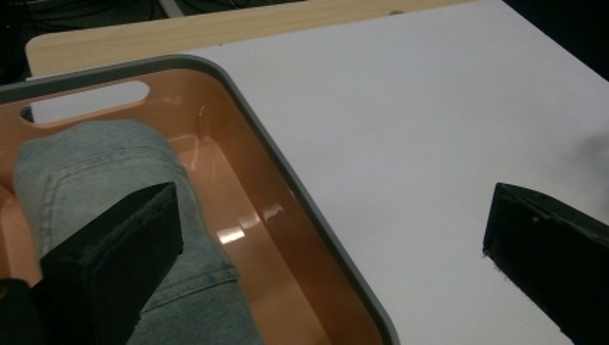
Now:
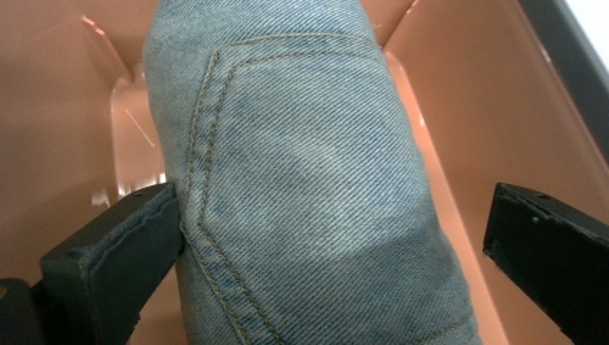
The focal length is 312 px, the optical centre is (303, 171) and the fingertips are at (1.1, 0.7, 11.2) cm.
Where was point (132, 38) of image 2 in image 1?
[8, 175]
